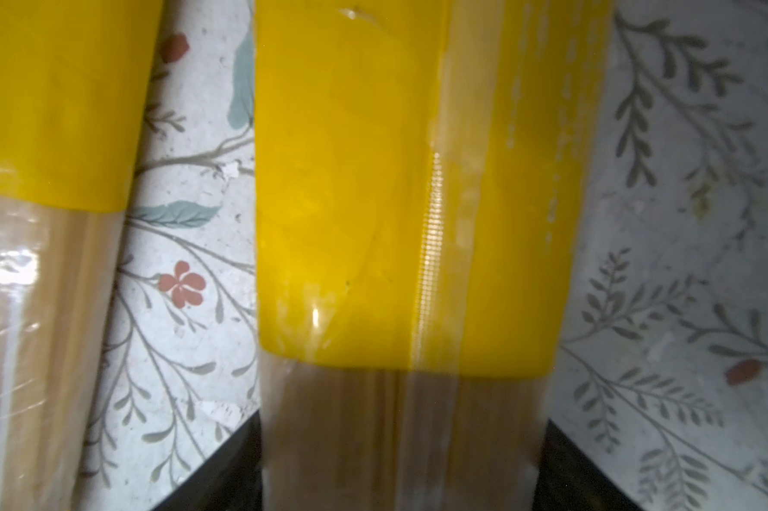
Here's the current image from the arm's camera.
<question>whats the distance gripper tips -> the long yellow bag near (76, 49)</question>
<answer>4.9 inches.</answer>
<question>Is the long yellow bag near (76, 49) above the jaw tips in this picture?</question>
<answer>Yes.</answer>
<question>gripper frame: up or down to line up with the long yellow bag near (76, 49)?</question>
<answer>Up.</answer>
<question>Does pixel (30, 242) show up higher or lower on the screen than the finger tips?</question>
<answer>Higher.</answer>
